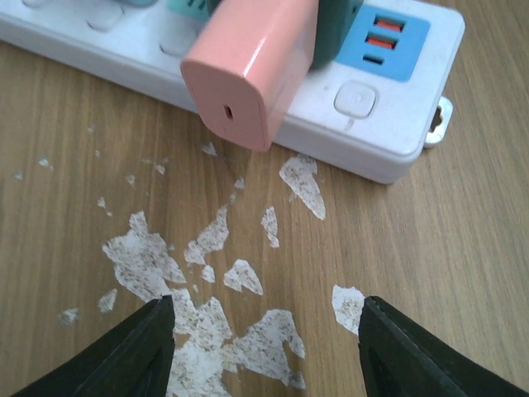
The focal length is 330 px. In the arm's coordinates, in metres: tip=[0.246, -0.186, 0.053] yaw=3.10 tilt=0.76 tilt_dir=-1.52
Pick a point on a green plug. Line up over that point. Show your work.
Green plug: at (336, 14)
Spot straight below the gripper: (275, 314)
Gap right in the image ~ 0.026 m
Gap up in the image ~ 0.099 m
Image right, in the arm's axes = (cos(yaw), sin(yaw)) = (cos(3.10), sin(3.10)) = (-0.999, 0.042)
Image up, in the arm's axes = (-sin(yaw), cos(yaw)) = (-0.042, -0.999)
Move = gap right * image right + gap up * image up = 0.026 * (-0.999, 0.042) + 0.099 * (-0.042, -0.999) = (-0.030, -0.098) m
Goal = tip + move = (0.246, -0.186) + (-0.030, -0.098) = (0.216, -0.284) m
Length of the move = sqrt((-0.030)**2 + (-0.098)**2) = 0.102 m
Lined up before the move (within 0.02 m)? 0.102 >= 0.02, so no
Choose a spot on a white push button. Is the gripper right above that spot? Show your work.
White push button: at (355, 98)
Spot straight below the gripper: (275, 314)
Gap right in the image ~ 0.036 m
Gap up in the image ~ 0.083 m
Image right, in the arm's axes = (cos(yaw), sin(yaw)) = (cos(3.10), sin(3.10)) = (-0.999, 0.042)
Image up, in the arm's axes = (-sin(yaw), cos(yaw)) = (-0.042, -0.999)
Move = gap right * image right + gap up * image up = 0.036 * (-0.999, 0.042) + 0.083 * (-0.042, -0.999) = (-0.039, -0.081) m
Goal = tip + move = (0.246, -0.186) + (-0.039, -0.081) = (0.207, -0.267) m
Length of the move = sqrt((-0.039)**2 + (-0.081)**2) = 0.090 m
Lined up (within 0.02 m)? 0.090 >= 0.02, so no
